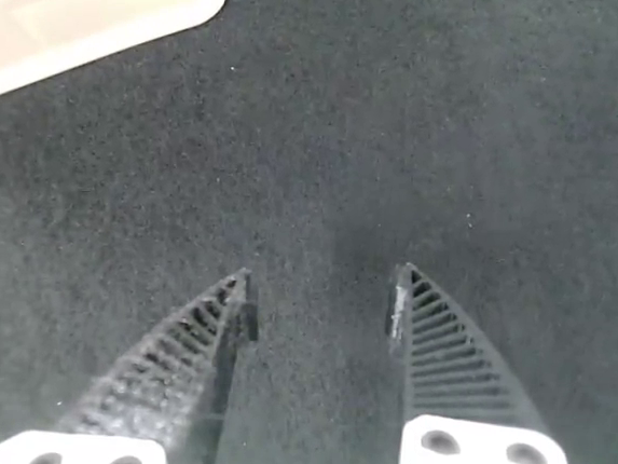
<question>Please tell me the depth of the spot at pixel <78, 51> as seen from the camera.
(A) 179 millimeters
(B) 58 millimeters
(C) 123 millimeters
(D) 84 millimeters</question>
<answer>(A)</answer>
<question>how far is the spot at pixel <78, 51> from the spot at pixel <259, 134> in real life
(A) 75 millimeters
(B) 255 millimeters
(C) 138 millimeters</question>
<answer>(A)</answer>
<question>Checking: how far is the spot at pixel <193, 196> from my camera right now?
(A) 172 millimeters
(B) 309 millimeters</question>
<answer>(A)</answer>
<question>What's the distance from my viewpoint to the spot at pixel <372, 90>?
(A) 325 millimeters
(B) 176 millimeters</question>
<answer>(B)</answer>
